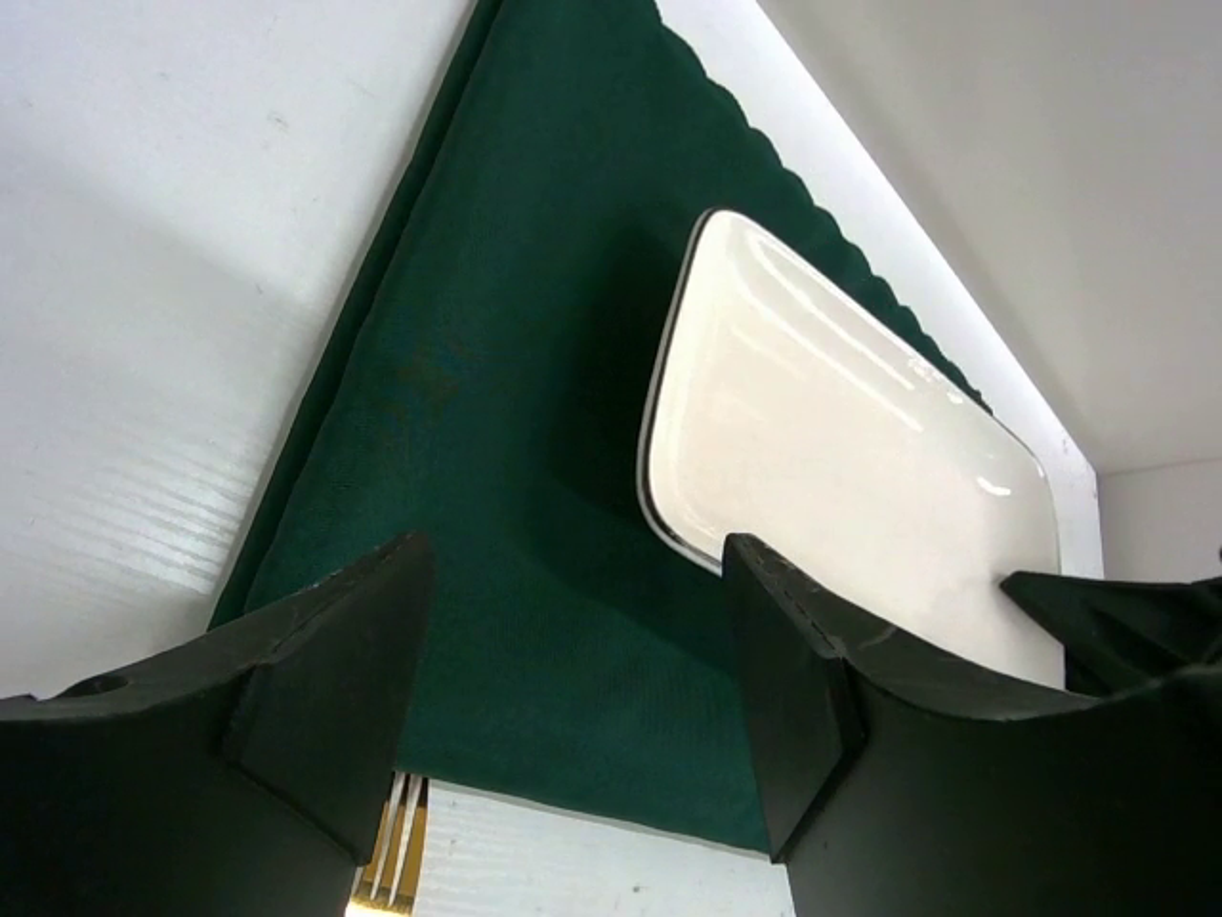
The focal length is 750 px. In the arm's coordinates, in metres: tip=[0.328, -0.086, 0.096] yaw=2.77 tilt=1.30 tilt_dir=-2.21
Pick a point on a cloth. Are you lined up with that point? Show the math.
Cloth: pixel (472, 409)
Spot straight below the gripper: (384, 595)
Error right in the image ~ 0.023 m
Error up in the image ~ 0.060 m
Image right, in the arm's axes = (cos(yaw), sin(yaw)) = (cos(2.77), sin(2.77)) = (-0.932, 0.363)
Image up, in the arm's axes = (-sin(yaw), cos(yaw)) = (-0.363, -0.932)
Move = error right * image right + error up * image up = 0.023 * (-0.932, 0.363) + 0.060 * (-0.363, -0.932) = (-0.043, -0.048) m
Goal = tip + move = (0.328, -0.086) + (-0.043, -0.048) = (0.285, -0.134) m
Length of the move = sqrt((-0.043)**2 + (-0.048)**2) = 0.064 m
Lined up (within 0.02 m)? 0.064 >= 0.02, so no
